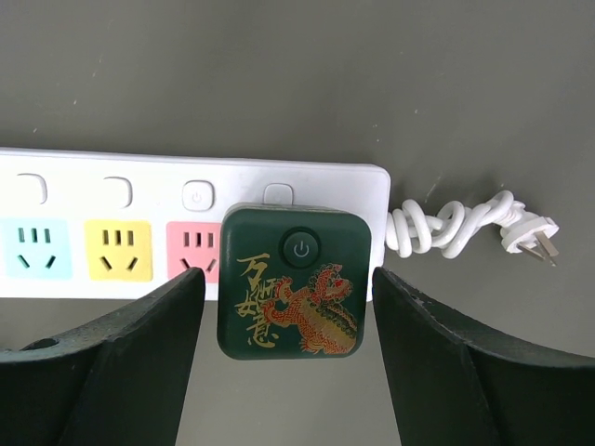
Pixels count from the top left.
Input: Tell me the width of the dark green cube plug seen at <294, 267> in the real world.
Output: about 5.8 centimetres
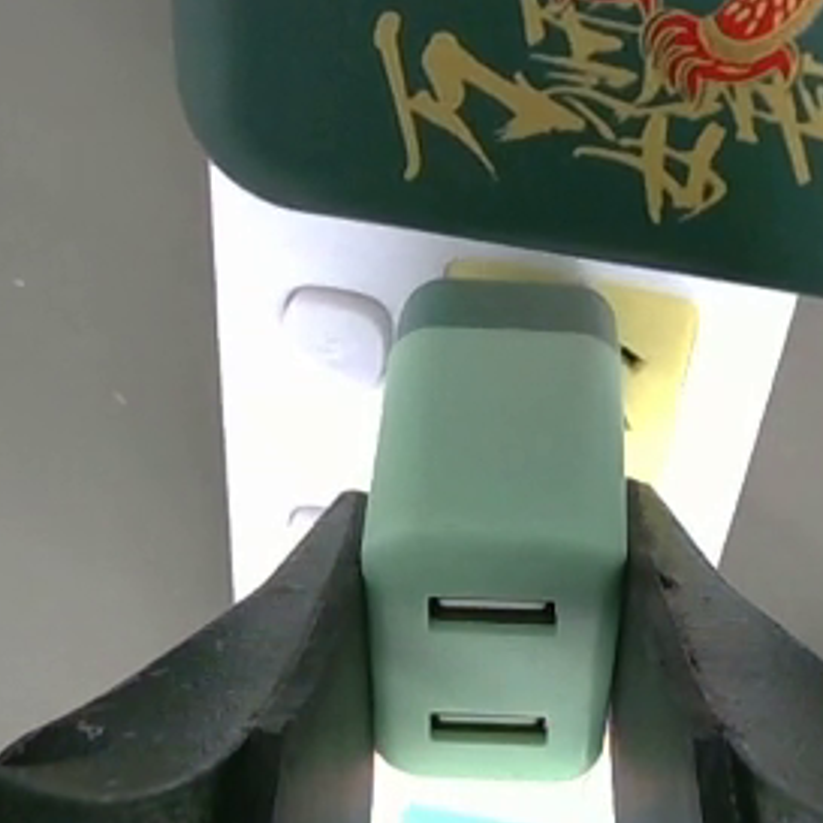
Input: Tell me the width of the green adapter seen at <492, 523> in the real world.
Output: about 2.5 centimetres
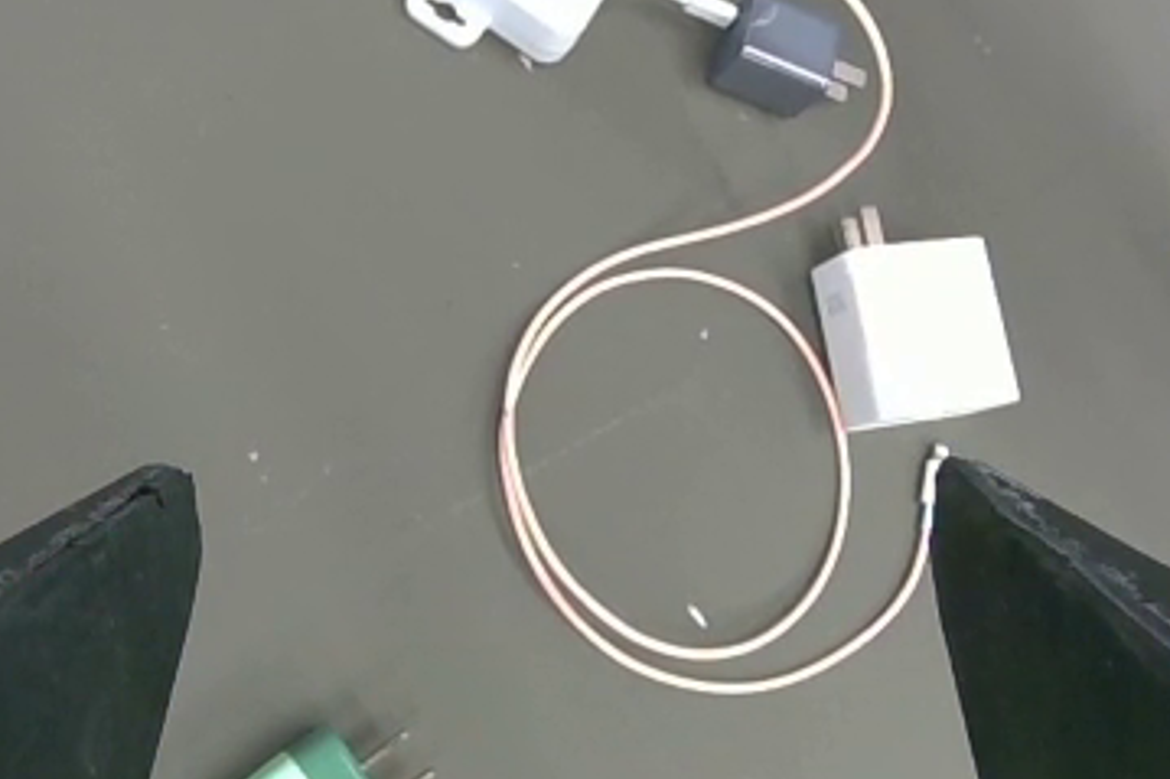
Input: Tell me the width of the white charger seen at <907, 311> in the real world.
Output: about 5.8 centimetres
